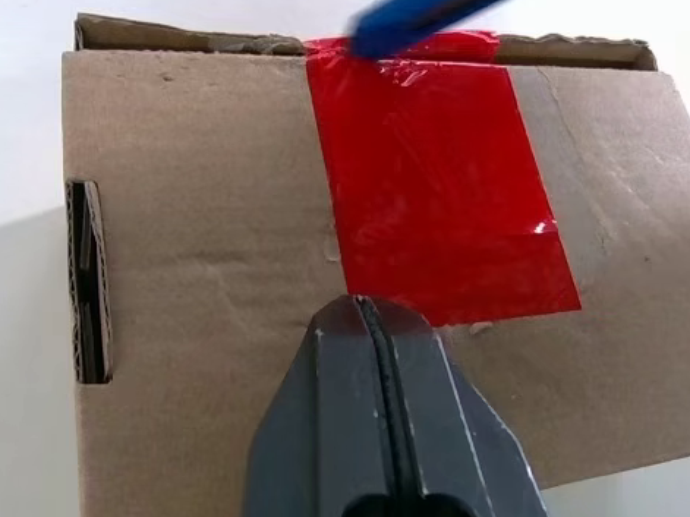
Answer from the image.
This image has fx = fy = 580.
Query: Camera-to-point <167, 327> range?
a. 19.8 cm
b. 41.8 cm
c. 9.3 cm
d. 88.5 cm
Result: c
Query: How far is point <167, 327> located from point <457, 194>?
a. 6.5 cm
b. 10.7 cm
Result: a
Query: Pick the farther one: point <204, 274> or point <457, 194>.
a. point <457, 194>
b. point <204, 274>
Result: a
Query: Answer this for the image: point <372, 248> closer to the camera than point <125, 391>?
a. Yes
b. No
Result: b
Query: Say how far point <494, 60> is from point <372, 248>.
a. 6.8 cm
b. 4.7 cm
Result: a
